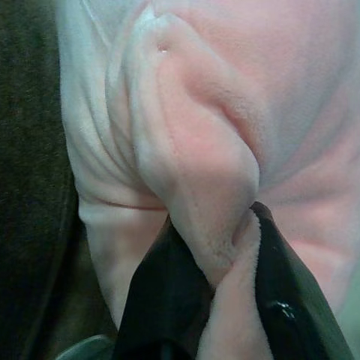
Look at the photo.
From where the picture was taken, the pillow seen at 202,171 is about 6.2 cm away.
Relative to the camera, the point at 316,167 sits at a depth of 11.7 cm.
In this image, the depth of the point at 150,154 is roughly 6.6 cm.
